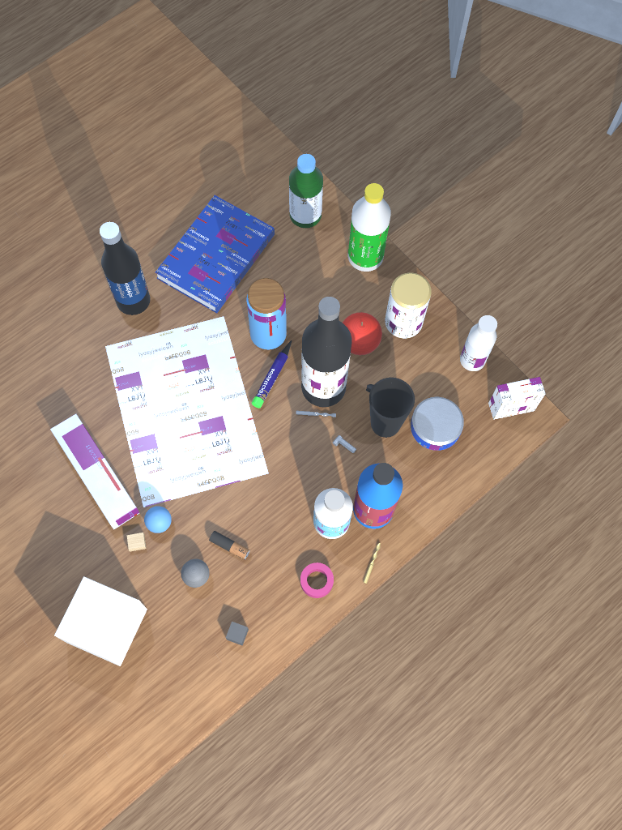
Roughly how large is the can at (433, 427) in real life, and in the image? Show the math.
Real span ≈ 8.9 cm
Endpoints: (425, 446), (448, 399)
Apparent span = √((448 − 425)² + (446 − 399)²) = 52 px
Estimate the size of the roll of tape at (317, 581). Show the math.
Real span ≈ 5.4 cm
Endpoints: (317, 562), (317, 597)
Apparent span = 597 − 562 = 35 px
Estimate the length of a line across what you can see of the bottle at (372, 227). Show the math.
Real span ≈ 6.0 cm
Endpoints: (351, 225), (387, 229)
Apparent span = √((387 − 351)² + (229 − 225)²) = 36 px
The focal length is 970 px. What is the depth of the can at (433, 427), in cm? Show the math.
Distance from the camera = focal length × real span ÷ apparent span = 970 × 8.9 ÷ 52 = 166.0 cm
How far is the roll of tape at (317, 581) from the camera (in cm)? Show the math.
Distance from the camera = focal length × real span ÷ apparent span = 970 × 5.4 ÷ 35 = 149.7 cm
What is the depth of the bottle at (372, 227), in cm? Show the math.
Distance from the camera = focal length × real span ÷ apparent span = 970 × 6.0 ÷ 36 = 161.7 cm
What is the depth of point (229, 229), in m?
1.726
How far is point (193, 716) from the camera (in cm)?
146.1
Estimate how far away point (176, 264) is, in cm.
170.1
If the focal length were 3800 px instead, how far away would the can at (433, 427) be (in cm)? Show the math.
Distance from the camera = focal length × real span ÷ apparent span = 3800 × 8.9 ÷ 52 = 650.4 cm
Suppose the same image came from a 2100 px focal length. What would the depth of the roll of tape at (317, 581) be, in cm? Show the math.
Distance from the camera = focal length × real span ÷ apparent span = 2100 × 5.4 ÷ 35 = 324.0 cm
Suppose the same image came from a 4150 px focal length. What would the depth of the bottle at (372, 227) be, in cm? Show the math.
Distance from the camera = focal length × real span ÷ apparent span = 4150 × 6.0 ÷ 36 = 691.7 cm
